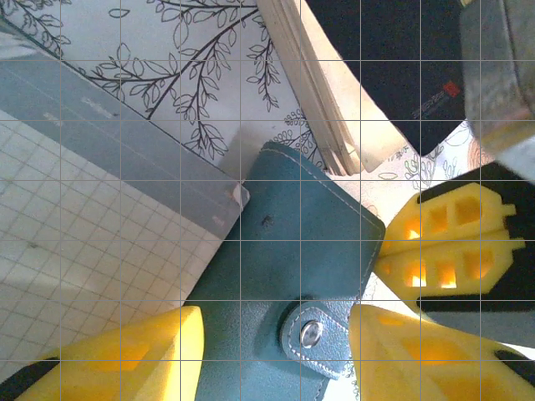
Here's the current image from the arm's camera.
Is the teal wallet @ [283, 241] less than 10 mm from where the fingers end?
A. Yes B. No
B
